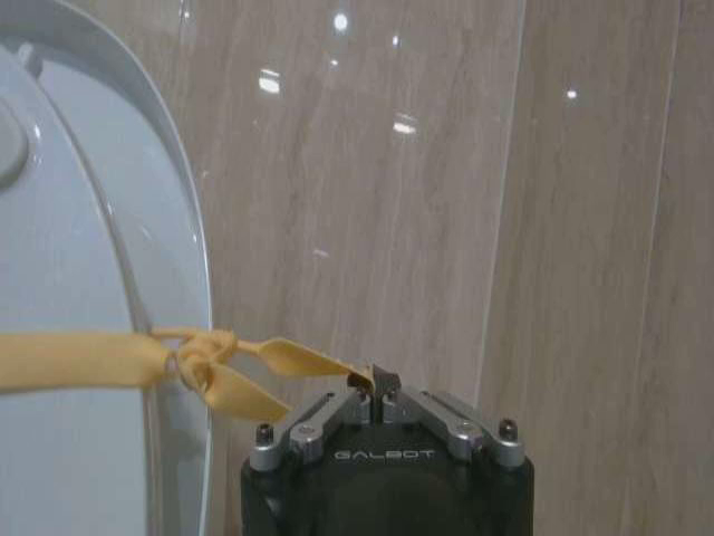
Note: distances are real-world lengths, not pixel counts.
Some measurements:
(1) How far is the spot at pixel (712,231) to the spot at pixel (608,443)? Answer in a sentence.
Solution: The spot at pixel (712,231) and the spot at pixel (608,443) are 6.0 inches apart.
(2) Kindly provide the distance between the spot at pixel (473,89) and the spot at pixel (379,104). Answer in a sentence.
Solution: A string stretched from the spot at pixel (473,89) to the spot at pixel (379,104) would measure 5.4 inches.
(3) How much greater is the camera distance to the spot at pixel (379,104) than to the spot at pixel (607,367)? Answer in a sentence.
Solution: With the spot at pixel (607,367) set to zero depth, the spot at pixel (379,104) sits at 6.6 inches.
(4) Now find how far the spot at pixel (76,348) is from the spot at pixel (607,367). Answer in a sentence.
Solution: The segment joining the spot at pixel (607,367) and the spot at pixel (76,348) has a length of 15.4 inches.
(5) distance camera the spot at pixel (473,89)
Answer in a sentence.
Solution: Along the camera's viewing axis, the spot at pixel (473,89) is 20.1 inches out.
